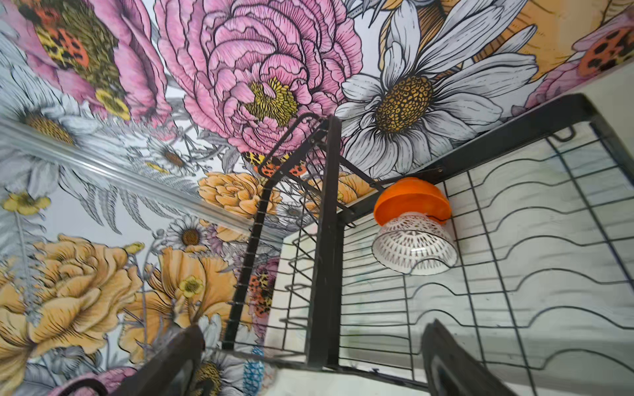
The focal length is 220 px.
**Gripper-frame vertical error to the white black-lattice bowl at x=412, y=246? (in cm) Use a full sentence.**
The up/down move of the end effector in its own frame that lines it up with the white black-lattice bowl at x=412, y=246 is 13.1 cm down.

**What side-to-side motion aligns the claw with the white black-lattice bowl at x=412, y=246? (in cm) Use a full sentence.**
The off-center distance of the white black-lattice bowl at x=412, y=246 from the gripper centerline is 17.5 cm right.

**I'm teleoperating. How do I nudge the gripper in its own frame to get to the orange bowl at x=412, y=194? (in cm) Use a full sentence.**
The hand-frame displacement from the fingertips to the orange bowl at x=412, y=194 is 16.2 cm right, 4.7 cm down and 25.2 cm forward.

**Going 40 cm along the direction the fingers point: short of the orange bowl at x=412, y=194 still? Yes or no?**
No.

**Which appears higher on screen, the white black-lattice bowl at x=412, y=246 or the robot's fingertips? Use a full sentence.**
The white black-lattice bowl at x=412, y=246 is higher in the image.

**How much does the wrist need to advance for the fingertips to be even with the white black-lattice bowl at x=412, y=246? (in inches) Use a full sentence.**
Along the gripper's pointing direction, the white black-lattice bowl at x=412, y=246 lies ahead of the fingertips by 9.5 in.

